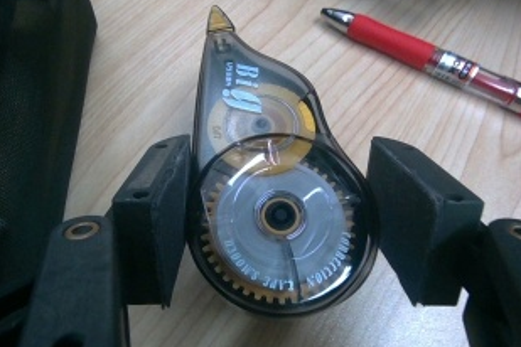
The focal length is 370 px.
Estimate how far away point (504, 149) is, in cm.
14.8
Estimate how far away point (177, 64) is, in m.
0.168
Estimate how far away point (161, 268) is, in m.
0.074
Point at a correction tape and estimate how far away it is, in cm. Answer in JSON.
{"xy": [282, 228], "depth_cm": 8.6}
